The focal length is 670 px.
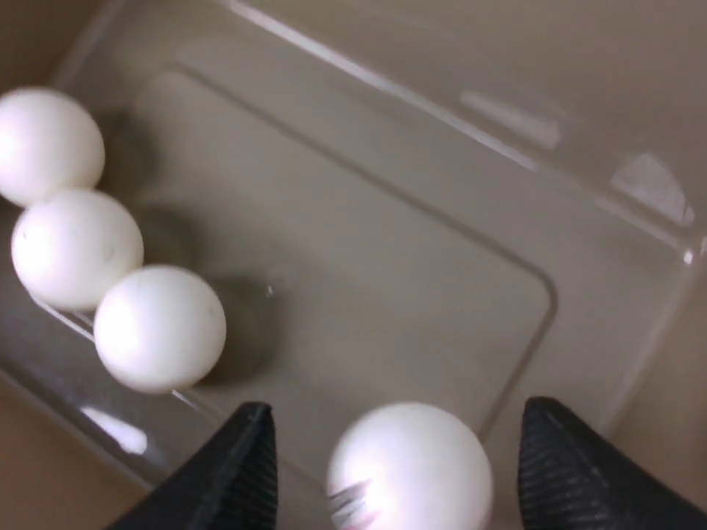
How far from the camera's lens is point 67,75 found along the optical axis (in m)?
0.266

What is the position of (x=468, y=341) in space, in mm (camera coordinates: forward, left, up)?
(225, -39, -26)

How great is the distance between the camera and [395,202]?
0.785ft

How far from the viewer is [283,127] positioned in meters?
0.253

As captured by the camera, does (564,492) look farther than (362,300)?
No

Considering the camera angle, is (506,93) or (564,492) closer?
(564,492)

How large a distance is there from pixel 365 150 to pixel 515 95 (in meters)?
0.057

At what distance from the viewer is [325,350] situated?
0.232 meters

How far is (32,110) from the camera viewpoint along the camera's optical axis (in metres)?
0.228

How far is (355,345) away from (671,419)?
101 millimetres

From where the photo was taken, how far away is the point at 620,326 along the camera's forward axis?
0.718 feet

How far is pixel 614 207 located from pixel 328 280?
0.333ft

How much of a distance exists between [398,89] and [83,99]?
12.3 centimetres

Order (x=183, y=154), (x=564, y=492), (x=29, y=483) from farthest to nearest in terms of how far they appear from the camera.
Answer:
(x=183, y=154) > (x=29, y=483) > (x=564, y=492)

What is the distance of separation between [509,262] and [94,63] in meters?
0.177

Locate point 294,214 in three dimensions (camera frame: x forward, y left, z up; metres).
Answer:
(0.245, 0.022, 0.018)

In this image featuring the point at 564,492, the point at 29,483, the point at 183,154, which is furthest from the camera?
the point at 183,154

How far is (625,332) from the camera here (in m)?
0.218

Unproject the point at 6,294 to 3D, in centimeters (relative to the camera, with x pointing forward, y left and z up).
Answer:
(25.5, 13.0, -1.1)

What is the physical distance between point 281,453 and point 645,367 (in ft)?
0.404

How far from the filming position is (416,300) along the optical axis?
230 mm

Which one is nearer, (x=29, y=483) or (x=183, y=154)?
(x=29, y=483)

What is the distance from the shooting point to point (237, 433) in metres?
0.102
